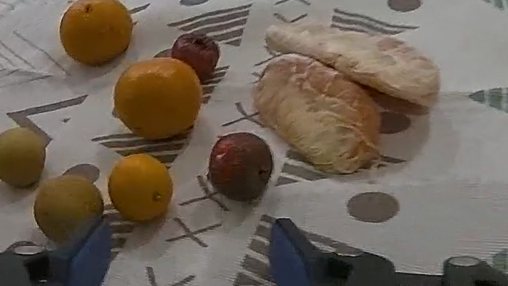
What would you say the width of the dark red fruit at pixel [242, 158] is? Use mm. The dark red fruit at pixel [242, 158]: about 24 mm.
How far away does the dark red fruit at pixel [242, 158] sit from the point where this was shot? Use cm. The dark red fruit at pixel [242, 158] sits about 18.8 cm away.
